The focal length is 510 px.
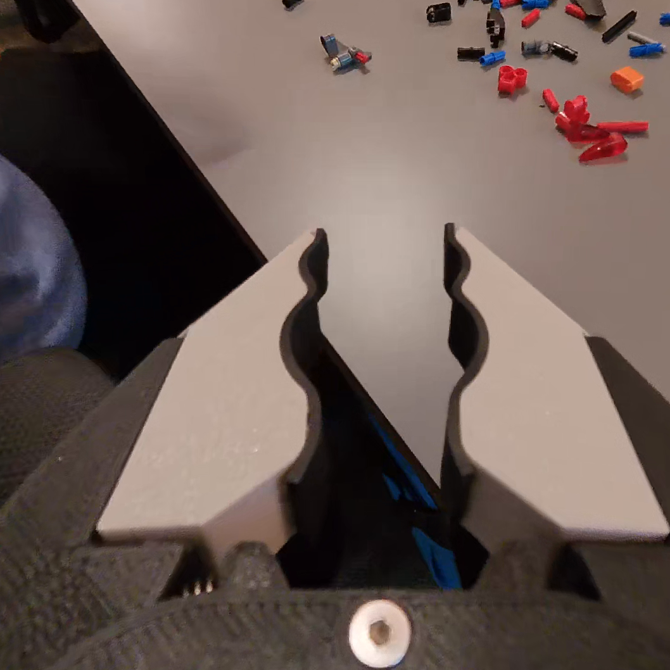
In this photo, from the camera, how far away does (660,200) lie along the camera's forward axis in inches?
8.09

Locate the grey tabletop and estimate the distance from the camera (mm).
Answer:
[634, 265], 194 mm

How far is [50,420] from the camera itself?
0.660ft

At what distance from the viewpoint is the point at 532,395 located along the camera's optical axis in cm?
8.0

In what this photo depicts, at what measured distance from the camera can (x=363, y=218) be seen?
0.234m

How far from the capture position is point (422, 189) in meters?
0.235

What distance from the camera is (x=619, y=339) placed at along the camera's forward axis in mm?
181

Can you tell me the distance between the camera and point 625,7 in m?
0.274

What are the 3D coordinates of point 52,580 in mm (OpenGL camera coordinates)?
(-31, -26, -64)

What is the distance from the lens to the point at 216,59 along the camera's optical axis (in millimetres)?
322

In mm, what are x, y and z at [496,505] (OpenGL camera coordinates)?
(23, -22, -70)

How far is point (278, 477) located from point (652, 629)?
0.046 metres
